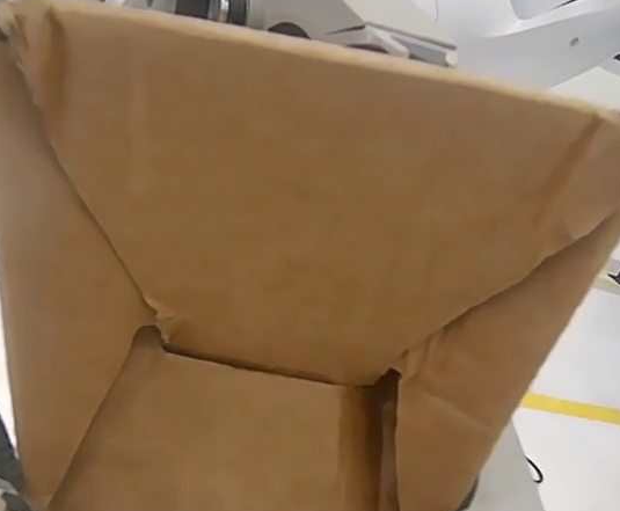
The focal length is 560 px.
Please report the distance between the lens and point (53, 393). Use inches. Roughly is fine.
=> Roughly 3 inches from the viewpoint.
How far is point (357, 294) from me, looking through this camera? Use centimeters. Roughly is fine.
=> Looks like 8 centimeters.
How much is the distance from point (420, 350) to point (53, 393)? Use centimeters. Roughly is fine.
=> Estimated: 6 centimeters.
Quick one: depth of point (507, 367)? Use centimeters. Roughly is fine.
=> It's 8 centimeters away.
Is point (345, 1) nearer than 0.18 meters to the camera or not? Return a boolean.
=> True
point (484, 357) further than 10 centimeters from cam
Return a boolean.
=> False
